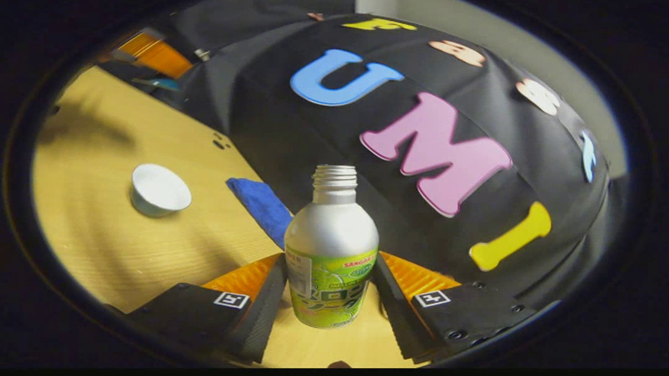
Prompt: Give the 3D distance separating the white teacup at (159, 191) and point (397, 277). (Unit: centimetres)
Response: 25.9 centimetres.

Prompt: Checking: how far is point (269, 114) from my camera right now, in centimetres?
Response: 56.4 centimetres.

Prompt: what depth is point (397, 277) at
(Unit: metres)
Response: 0.104 metres.

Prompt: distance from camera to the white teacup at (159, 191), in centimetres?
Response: 16.6 centimetres.

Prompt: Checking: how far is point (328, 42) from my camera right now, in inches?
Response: 18.4 inches.

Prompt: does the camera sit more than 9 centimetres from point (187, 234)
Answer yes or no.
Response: Yes.

